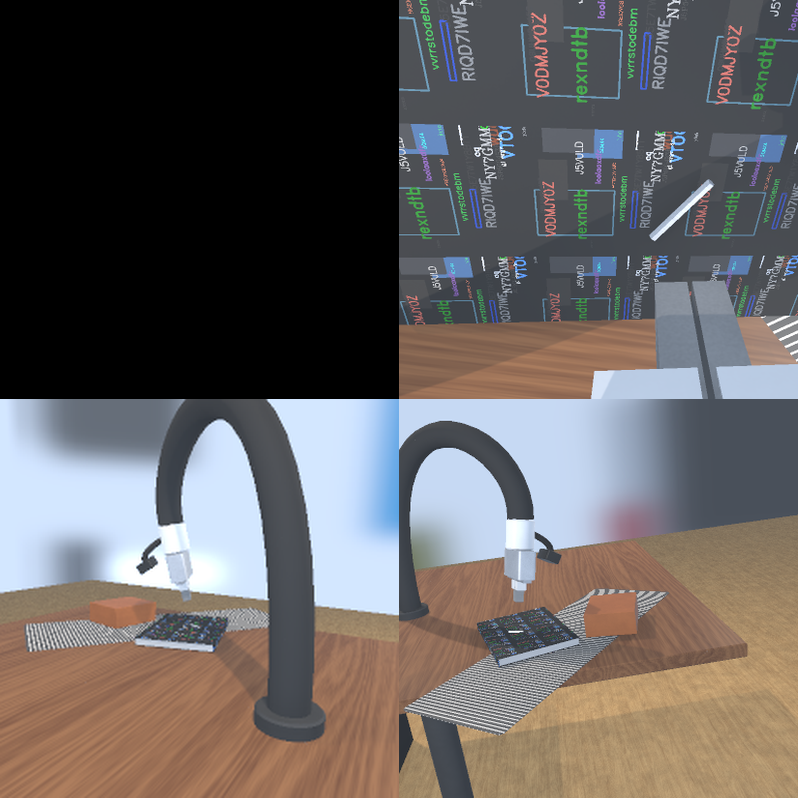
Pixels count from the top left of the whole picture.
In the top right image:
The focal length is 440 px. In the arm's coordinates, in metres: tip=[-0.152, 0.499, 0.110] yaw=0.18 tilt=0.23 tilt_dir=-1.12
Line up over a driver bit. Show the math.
Driver bit: pixel (682, 209)
Spot straight below the gripper: (658, 166)
Offset right in the image ≈ 0.009 m
Offset up in the image ≈ -0.018 m
Image right, in the arm's axes = (cos(yaw), sin(yaw)) = (cos(0.18), sin(0.18)) = (0.984, 0.179)
Image up, in the arm's axes = (-sin(yaw), cos(yaw)) = (-0.179, 0.984)
Move = offset right × image right + offset up × image up = 0.009 × (0.984, 0.179) + (-0.018) × (-0.179, 0.984) = (0.012, -0.016) m
Target = tip + move = (-0.152, 0.499) + (0.012, -0.016) = (-0.140, 0.483) m
Length of the move = √(0.012² + (-0.016)²) = 0.02000 m
Lined up before the move (within 0.02 m)? 0.02000 ≥ 0.02, so no
